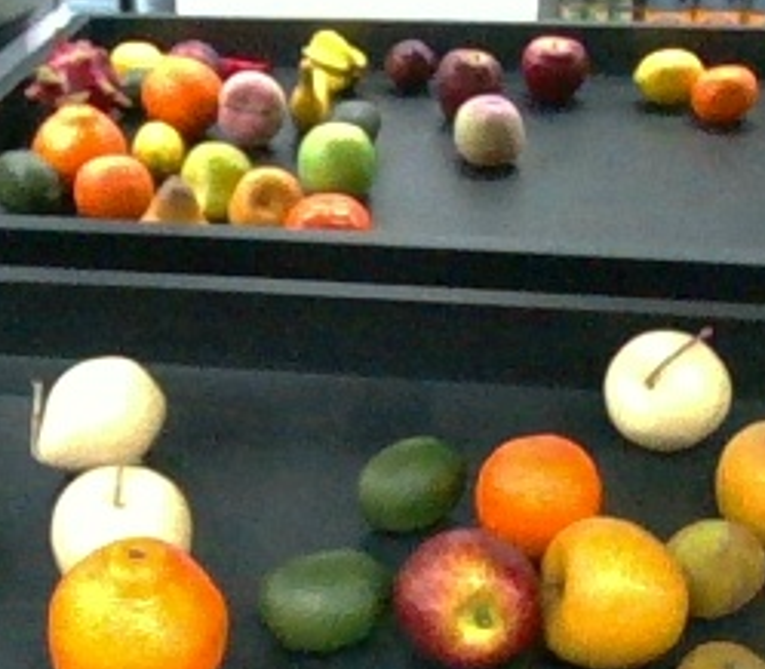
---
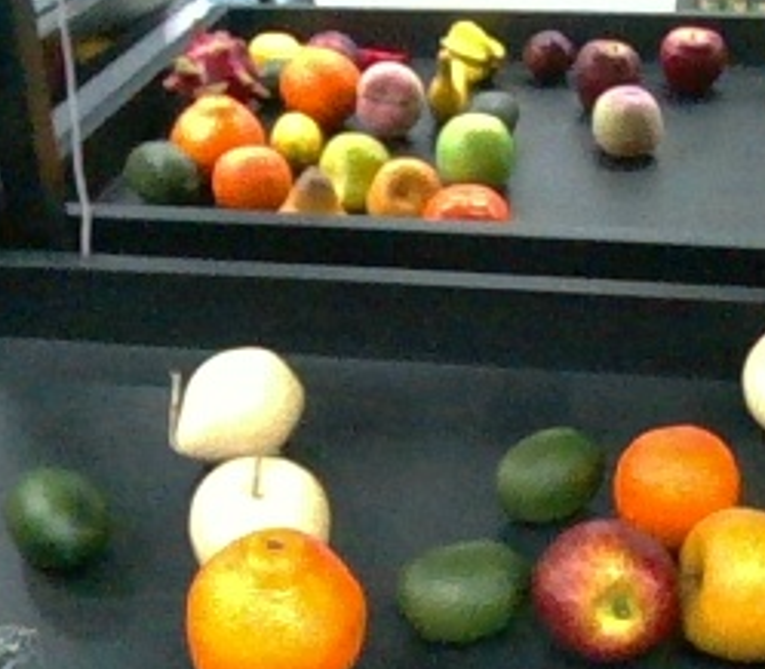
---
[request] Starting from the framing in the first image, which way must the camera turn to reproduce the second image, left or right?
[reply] left
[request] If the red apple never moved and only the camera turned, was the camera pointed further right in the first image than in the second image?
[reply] yes
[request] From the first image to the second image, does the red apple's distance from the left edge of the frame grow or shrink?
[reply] grow
